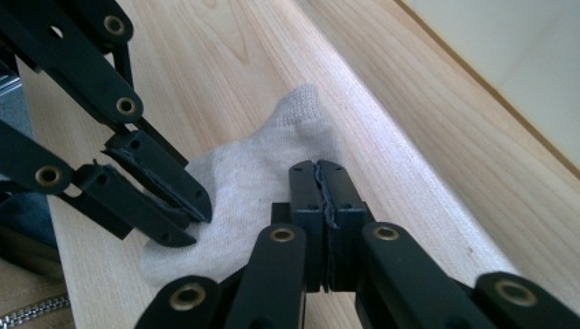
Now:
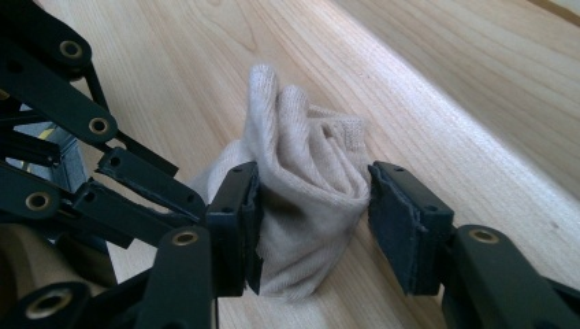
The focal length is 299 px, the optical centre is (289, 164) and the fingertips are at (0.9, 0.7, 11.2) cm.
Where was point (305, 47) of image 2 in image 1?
[294, 69]
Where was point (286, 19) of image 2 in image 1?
[279, 39]
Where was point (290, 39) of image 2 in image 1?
[281, 58]
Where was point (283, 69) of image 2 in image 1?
[270, 84]
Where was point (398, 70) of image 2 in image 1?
[371, 107]
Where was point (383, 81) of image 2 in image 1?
[358, 114]
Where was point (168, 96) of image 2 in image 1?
[148, 84]
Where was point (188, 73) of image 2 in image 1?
[172, 66]
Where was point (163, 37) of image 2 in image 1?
[149, 24]
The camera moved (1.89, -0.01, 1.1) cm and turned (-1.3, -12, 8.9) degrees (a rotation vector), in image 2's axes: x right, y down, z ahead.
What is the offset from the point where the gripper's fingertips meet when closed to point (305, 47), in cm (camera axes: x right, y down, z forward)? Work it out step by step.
Same point in image 1: (294, 69)
Lens distortion: small
With the camera's turn undone = (294, 69) rotated by (1.3, 12, -8.9) degrees = (342, 55)
Disparity in x = 342 - 305 = 37 px
Pixels from centre = 342 - 289 = 53 px
Depth = (focal length · move right - pixels from centre · move ahead) / disparity = (299 · 1.89 - 53 · 1.1) / 37 = (565.11 - 58.3) / 37 = 506.81 / 37 = 13.7 cm
Right of the camera = (x - centre x) · depth / focal length = (305 - 289) · 13.7 / 299 = 0.7 cm
Down from the camera = (y - centre y) · depth / focal length = (47 - 164) · 13.7 / 299 = -5.4 cm
Offset = (right, down, depth) - fingertips = (0.7, -5.4, 13.7) - (0.9, 0.7, 11.2) = (-0.2, -6.1, 2.5) cm
Between the fingers? no
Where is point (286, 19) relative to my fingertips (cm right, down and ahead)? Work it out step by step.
Same point in image 1: (279, 39)
Lens distortion: small
With the camera's turn undone = (279, 39) rotated by (1.3, 12, -8.9) degrees = (322, 28)
Disparity in x = 322 - 286 = 36 px
Pixels from centre = 322 - 289 = 33 px
Depth = (focal length · move right - pixels from centre · move ahead) / disparity = (299 · 1.89 - 33 · 1.1) / 36 = (565.11 - 36.3) / 36 = 528.81 / 36 = 14.7 cm
Right of the camera = (x - centre x) · depth / focal length = (286 - 289) · 14.7 / 299 = -0.1 cm
Down from the camera = (y - centre y) · depth / focal length = (19 - 164) · 14.7 / 299 = -7.1 cm
Offset = (right, down, depth) - fingertips = (-0.1, -7.1, 14.7) - (0.9, 0.7, 11.2) = (-1.0, -7.8, 3.5) cm
Between the fingers? no
